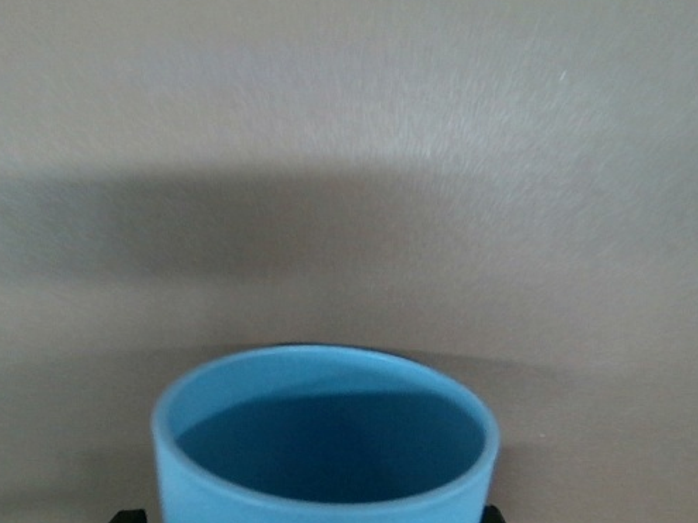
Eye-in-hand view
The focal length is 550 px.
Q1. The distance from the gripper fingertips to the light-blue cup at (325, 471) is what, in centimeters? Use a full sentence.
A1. The light-blue cup at (325, 471) sits 1.4 cm from the gripper's fingertips.

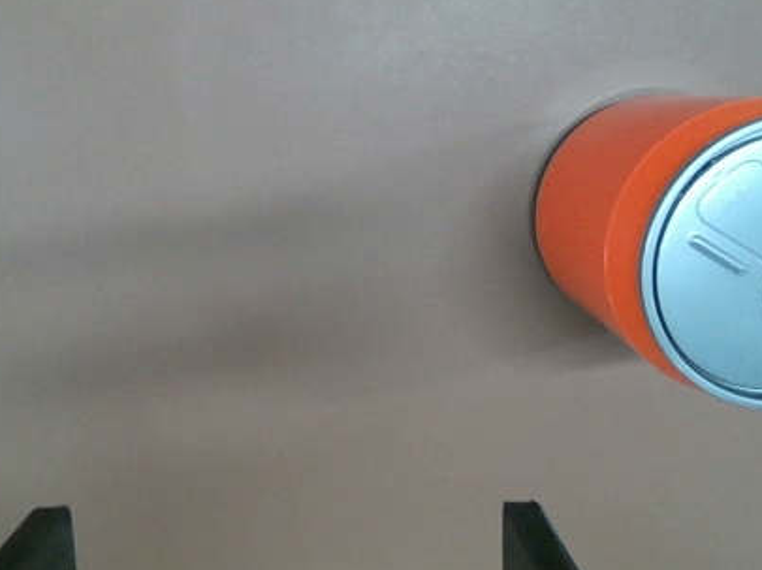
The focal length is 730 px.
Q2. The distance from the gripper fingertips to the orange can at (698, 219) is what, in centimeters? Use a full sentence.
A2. The orange can at (698, 219) sits 31.0 cm from the gripper's fingertips.

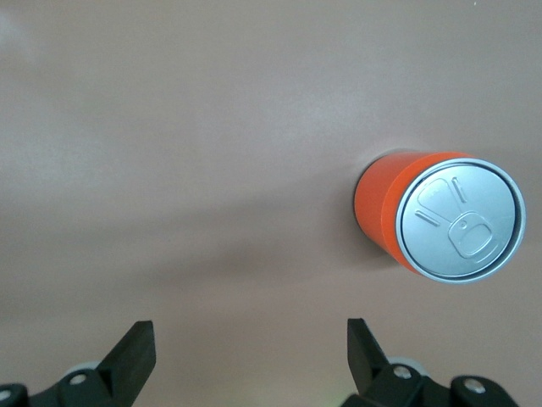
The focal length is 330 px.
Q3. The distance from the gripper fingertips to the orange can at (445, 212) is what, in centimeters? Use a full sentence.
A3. The orange can at (445, 212) sits 34.3 cm from the gripper's fingertips.

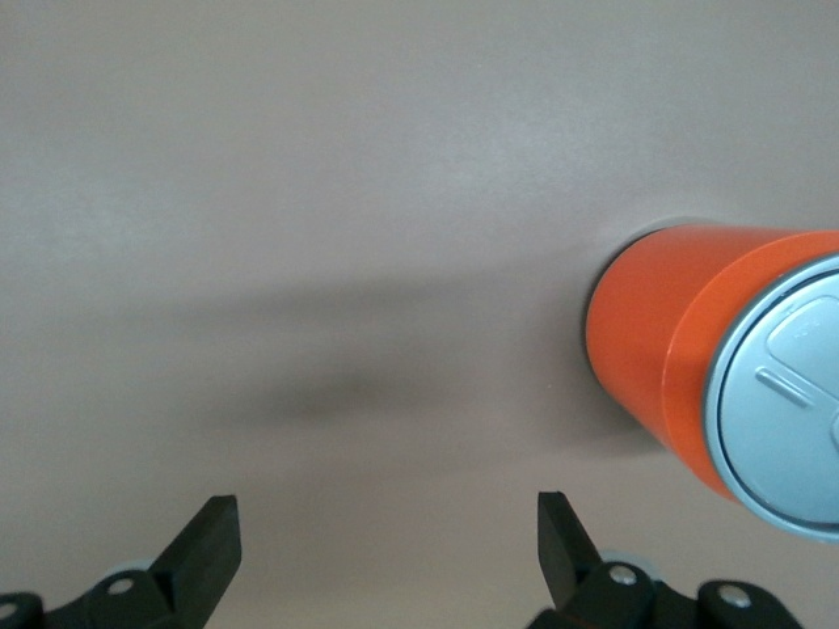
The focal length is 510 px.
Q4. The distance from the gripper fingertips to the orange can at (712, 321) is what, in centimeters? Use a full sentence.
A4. The orange can at (712, 321) sits 21.5 cm from the gripper's fingertips.

